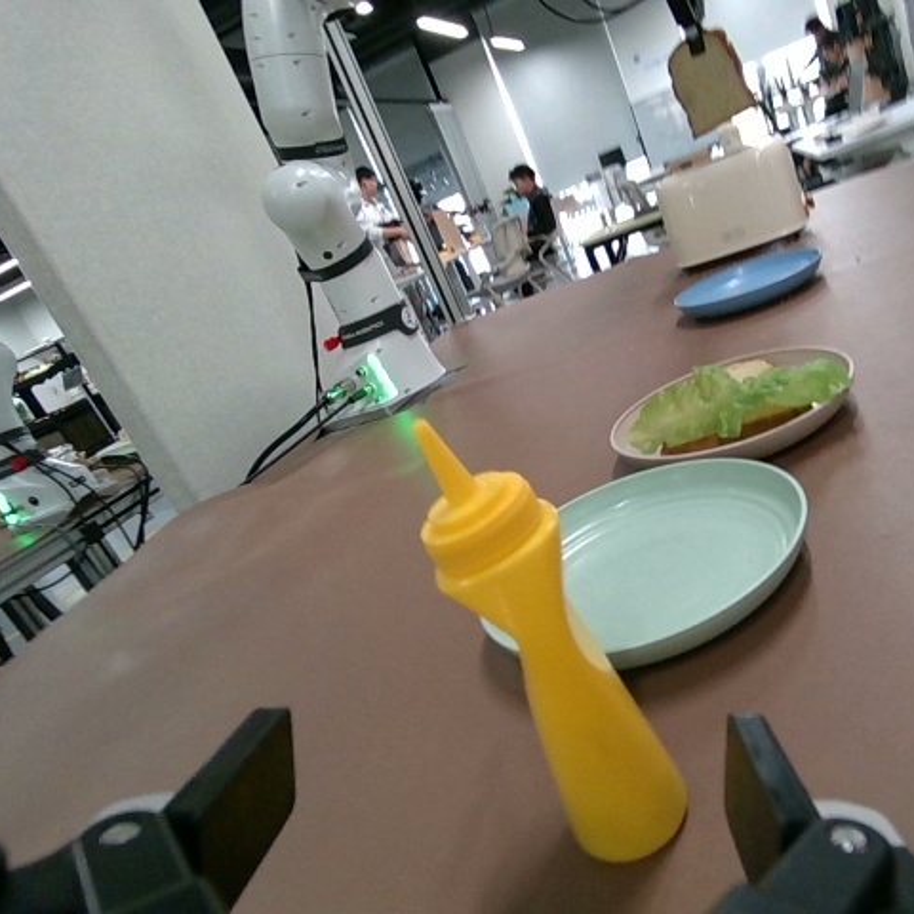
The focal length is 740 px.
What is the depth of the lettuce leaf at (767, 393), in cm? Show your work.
True size ≈ 15.5 cm
Edge pixels: (638, 417), (848, 379)
Size in the image = √((848 − 638)² + (417 − 379)²) = 213 px
Distance = focal length × true size ÷ size in the image = 740 × 15.5 ÷ 213 = 53.8 cm
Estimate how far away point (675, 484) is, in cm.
50.3
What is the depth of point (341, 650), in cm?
50.4
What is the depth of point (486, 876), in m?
0.286
